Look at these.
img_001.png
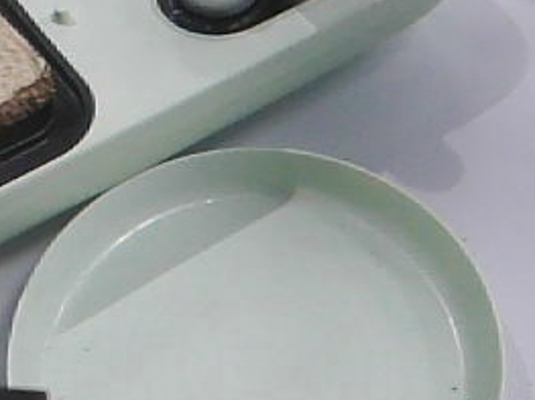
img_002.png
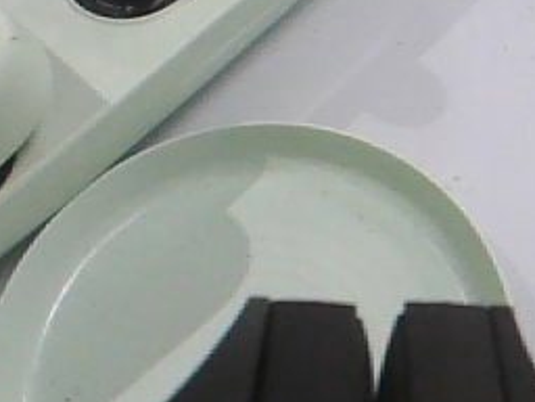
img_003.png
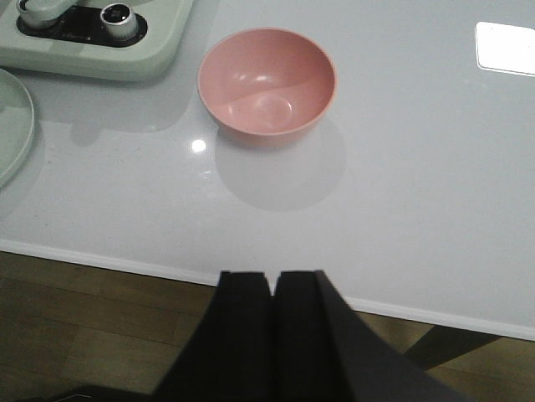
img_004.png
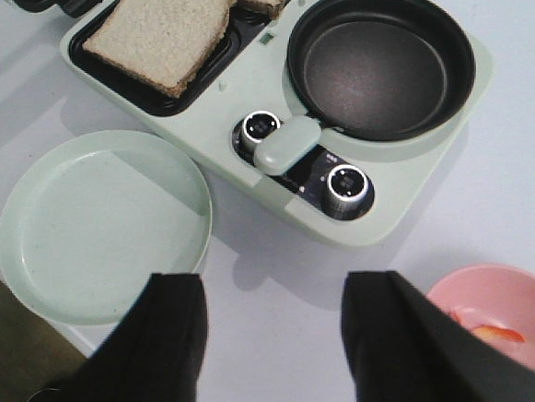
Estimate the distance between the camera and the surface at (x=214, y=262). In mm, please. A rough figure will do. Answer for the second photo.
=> 390 millimetres
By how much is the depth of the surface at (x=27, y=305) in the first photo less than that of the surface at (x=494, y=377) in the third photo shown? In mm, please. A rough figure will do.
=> 712 millimetres
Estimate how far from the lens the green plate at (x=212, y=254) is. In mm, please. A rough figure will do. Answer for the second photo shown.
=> 392 millimetres
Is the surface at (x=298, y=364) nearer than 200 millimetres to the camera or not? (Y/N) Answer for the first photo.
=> N
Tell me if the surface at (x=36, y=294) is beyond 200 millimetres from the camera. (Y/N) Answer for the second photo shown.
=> Y
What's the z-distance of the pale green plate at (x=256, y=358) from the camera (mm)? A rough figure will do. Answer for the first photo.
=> 385 millimetres
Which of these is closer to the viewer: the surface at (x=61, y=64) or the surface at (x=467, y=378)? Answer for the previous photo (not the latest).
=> the surface at (x=61, y=64)
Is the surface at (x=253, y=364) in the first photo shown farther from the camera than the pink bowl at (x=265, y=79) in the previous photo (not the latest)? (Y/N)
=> N
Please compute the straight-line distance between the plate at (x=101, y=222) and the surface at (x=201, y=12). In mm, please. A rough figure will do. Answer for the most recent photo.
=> 213 millimetres
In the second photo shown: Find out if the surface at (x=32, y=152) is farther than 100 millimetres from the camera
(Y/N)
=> Y
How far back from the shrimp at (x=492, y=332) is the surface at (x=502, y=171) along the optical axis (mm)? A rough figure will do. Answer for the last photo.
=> 69 millimetres
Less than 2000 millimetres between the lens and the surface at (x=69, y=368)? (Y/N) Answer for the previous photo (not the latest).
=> Y
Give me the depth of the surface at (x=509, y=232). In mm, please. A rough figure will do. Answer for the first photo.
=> 429 millimetres
